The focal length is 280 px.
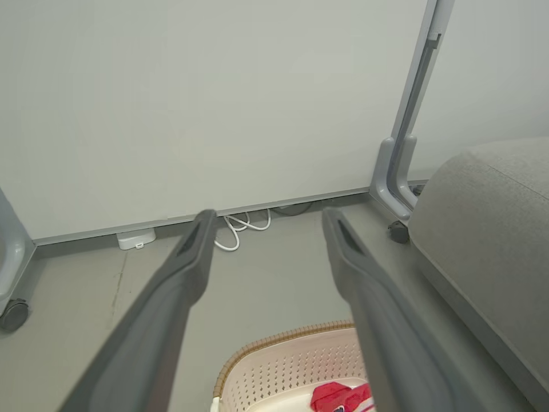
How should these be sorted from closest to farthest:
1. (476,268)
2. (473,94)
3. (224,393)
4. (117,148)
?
(224,393) → (476,268) → (117,148) → (473,94)

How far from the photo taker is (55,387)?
1.555 feet

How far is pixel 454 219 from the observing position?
1.648ft

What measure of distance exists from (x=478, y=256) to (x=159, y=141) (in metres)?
0.650

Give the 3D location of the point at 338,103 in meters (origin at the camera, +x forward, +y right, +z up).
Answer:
(0.671, 0.158, 0.250)

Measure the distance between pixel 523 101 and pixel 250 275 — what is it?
0.992m

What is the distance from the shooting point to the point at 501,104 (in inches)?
32.12

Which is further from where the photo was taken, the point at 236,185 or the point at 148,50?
the point at 236,185

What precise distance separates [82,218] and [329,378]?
633mm

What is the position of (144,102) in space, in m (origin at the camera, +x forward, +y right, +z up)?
(0.547, -0.257, 0.207)

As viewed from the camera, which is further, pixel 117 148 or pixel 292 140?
pixel 292 140

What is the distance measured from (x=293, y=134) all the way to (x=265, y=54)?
194 millimetres

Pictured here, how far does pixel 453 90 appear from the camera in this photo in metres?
0.742

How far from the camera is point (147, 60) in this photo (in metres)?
0.506

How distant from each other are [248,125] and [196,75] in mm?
152

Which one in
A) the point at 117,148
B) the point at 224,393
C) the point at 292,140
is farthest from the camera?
the point at 292,140

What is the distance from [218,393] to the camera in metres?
0.333

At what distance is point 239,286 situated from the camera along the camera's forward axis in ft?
2.149

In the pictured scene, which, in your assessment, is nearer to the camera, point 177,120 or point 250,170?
point 177,120

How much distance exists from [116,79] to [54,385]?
1.832 feet

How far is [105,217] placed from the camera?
0.669m

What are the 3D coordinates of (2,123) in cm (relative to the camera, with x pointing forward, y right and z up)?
(49.5, -50.6, 15.3)

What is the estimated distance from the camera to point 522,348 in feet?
1.315
